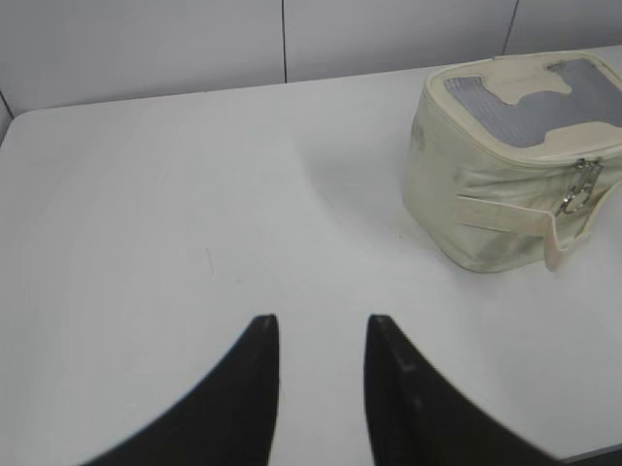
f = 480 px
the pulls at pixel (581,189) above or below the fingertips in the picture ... above
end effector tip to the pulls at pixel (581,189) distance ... 0.341 m
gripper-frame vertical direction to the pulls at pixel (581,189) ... down
